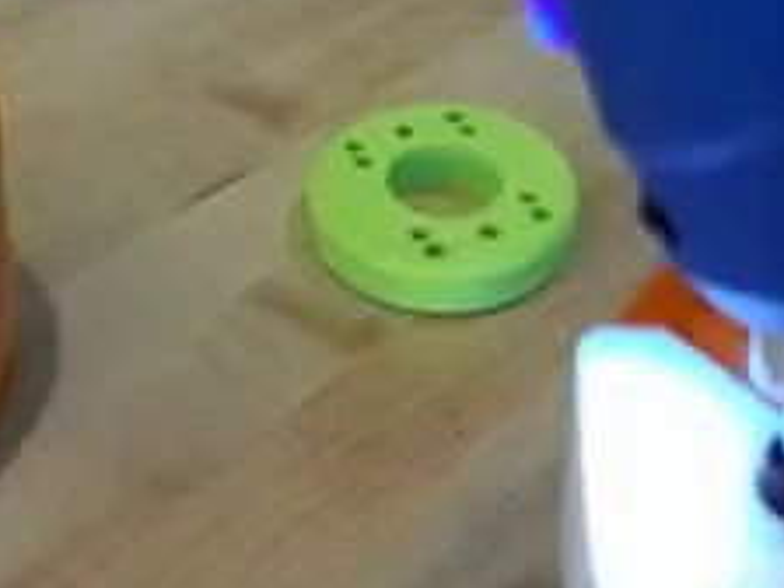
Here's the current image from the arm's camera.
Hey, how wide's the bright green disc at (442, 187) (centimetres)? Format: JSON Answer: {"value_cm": 8.5}
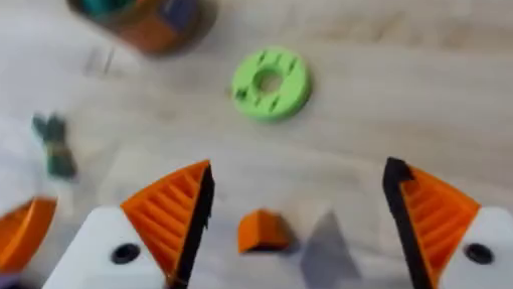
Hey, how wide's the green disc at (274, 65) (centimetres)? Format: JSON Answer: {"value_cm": 8.9}
